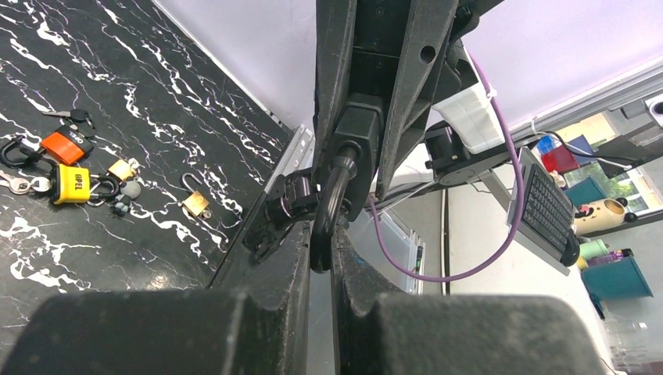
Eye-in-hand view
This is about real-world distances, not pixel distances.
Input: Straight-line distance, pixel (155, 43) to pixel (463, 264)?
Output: Around 277.0 centimeters
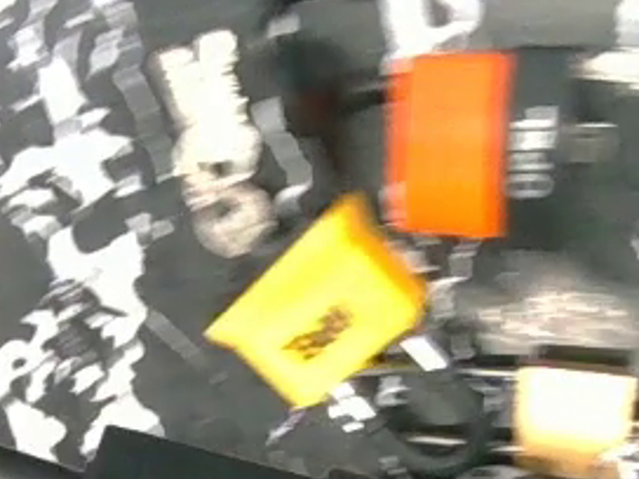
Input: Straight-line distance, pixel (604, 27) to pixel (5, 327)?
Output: Around 19.5 centimeters
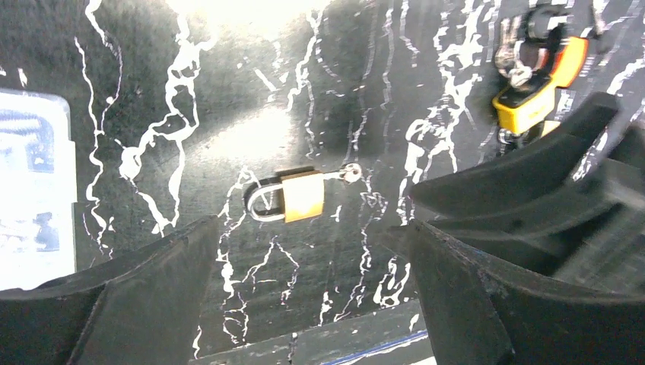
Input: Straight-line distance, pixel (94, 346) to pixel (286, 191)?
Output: Around 17.5 centimeters
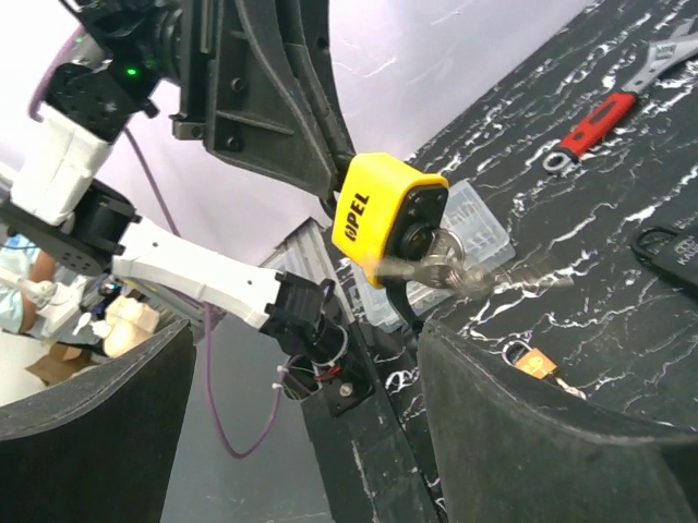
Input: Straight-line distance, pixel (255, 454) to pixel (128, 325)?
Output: Around 42.0 centimeters
